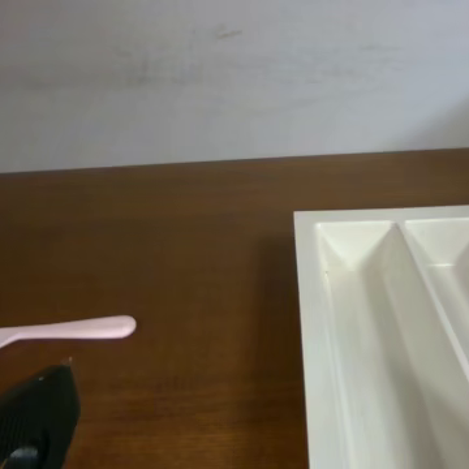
| the white utensil at 115,326 distance to camera | 34 centimeters |
